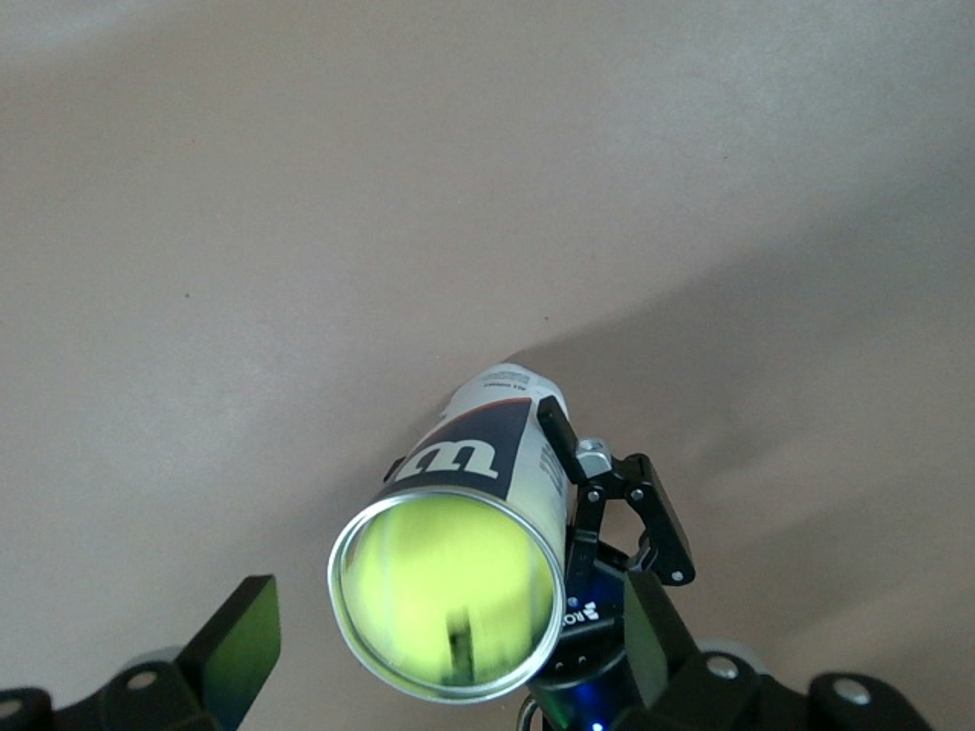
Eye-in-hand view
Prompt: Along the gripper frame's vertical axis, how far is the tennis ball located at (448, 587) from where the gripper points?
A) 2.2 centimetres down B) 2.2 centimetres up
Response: A

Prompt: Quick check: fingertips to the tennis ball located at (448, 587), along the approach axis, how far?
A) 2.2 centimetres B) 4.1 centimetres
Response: B

